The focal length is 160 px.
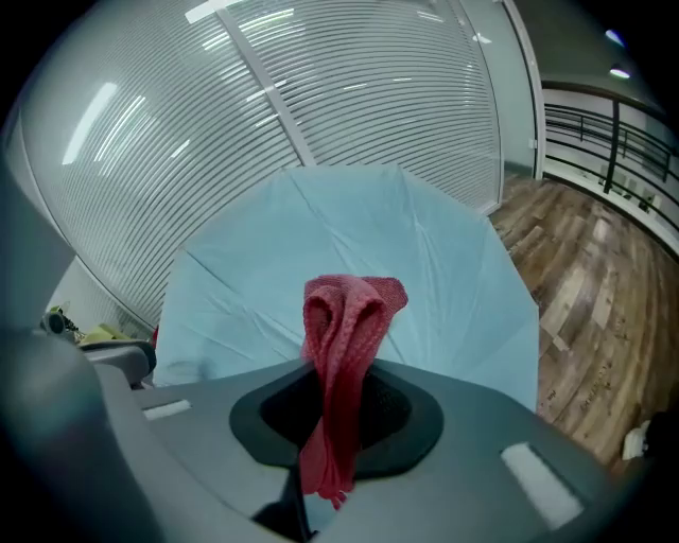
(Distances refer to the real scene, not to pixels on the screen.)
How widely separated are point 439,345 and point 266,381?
0.140 m

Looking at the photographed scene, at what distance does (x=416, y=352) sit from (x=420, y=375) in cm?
6.8

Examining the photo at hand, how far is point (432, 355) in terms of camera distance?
0.119 meters

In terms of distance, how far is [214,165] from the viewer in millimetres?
362

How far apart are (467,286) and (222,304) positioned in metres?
0.281

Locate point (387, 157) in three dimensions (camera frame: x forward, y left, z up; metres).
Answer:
(0.494, -0.171, 0.415)

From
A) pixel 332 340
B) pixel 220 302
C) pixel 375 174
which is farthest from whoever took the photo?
pixel 375 174

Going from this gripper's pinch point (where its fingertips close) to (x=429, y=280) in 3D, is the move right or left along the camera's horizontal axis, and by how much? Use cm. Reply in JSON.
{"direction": "right", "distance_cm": 10.3}

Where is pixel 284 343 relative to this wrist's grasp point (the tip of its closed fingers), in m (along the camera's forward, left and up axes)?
(0.022, 0.041, -0.008)

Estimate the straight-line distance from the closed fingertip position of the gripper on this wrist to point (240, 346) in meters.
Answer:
0.091

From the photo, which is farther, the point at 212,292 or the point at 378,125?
the point at 378,125

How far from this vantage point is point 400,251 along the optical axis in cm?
17.4

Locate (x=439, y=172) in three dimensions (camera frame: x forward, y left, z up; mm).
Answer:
(571, -436, 440)

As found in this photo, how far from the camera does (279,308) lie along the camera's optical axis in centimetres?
14.5

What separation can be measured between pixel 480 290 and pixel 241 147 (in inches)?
25.37

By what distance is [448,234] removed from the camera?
0.199 meters

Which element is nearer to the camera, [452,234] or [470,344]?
[470,344]

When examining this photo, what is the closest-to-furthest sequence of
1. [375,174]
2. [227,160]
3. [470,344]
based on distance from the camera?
[470,344] < [375,174] < [227,160]

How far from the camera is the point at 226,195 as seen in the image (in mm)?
424

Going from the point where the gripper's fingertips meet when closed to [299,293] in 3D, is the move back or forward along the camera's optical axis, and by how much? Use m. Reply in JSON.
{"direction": "forward", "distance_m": 0.045}

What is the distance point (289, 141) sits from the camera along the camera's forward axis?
0.395m

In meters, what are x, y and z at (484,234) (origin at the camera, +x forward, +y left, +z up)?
(0.224, -0.255, 0.067)

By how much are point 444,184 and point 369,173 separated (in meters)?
0.601

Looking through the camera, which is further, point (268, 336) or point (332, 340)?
point (268, 336)

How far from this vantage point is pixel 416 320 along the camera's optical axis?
13.6cm

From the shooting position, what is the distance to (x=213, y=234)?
7.74 inches

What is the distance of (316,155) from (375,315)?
0.535m
